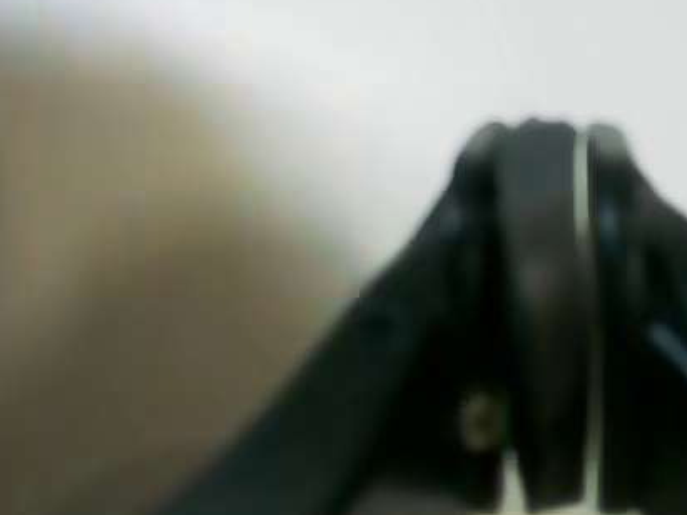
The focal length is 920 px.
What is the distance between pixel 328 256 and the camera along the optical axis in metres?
0.173

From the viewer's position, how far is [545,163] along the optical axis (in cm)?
10.0

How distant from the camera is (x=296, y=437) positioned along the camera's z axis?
74 millimetres

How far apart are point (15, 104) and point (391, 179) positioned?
0.075 meters

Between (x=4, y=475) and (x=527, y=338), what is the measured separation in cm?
11.0

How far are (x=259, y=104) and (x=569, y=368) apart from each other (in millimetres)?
110

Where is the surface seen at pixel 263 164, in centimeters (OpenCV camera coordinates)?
(-1.4, -1.8, 18.3)

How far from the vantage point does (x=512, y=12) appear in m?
0.185

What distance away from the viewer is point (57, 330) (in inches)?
7.02

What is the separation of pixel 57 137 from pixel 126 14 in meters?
0.029

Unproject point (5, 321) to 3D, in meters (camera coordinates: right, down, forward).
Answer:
(-0.057, 0.011, 0.181)

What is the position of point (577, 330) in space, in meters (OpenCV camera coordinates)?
(0.024, 0.008, 0.093)

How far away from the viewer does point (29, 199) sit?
189mm

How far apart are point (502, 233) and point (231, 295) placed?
86 mm

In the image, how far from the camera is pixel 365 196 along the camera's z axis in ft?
0.579

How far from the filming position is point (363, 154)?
0.180 meters

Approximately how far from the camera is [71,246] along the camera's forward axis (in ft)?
0.604

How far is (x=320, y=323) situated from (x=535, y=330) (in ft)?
0.260
